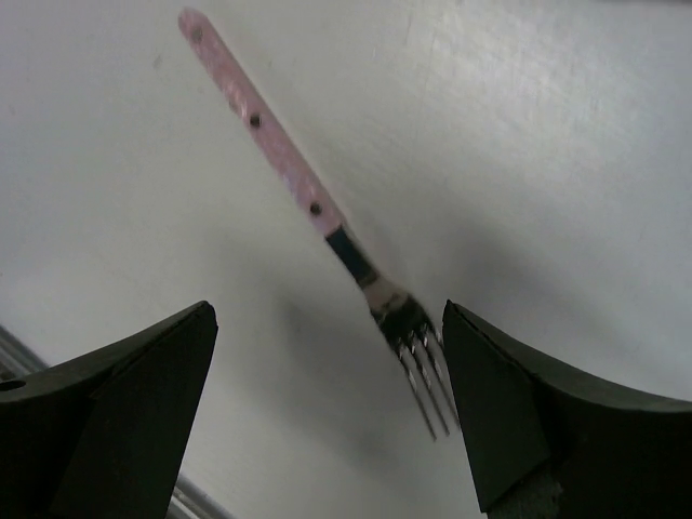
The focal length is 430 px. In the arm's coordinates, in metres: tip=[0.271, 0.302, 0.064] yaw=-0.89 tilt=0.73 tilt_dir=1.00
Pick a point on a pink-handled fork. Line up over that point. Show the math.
Pink-handled fork: pixel (409, 332)
Going straight down, the gripper lands at: (360, 283)
Error right in the picture: about 0.024 m
Error up in the picture: about -0.022 m
Picture right, in the arm's axes = (cos(yaw), sin(yaw)) = (cos(-0.89), sin(-0.89)) = (0.629, -0.777)
Picture up, in the arm's axes = (-sin(yaw), cos(yaw)) = (0.777, 0.629)
Move = error right * picture right + error up * picture up = 0.024 * (0.629, -0.777) + (-0.022) * (0.777, 0.629) = (-0.002, -0.032) m
Goal = tip + move = (0.271, 0.302) + (-0.002, -0.032) = (0.269, 0.270) m
Length of the move = sqrt((-0.002)^2 + (-0.032)^2) = 0.032 m
Lined up already (within 0.02 m)? 0.032 >= 0.02, so no
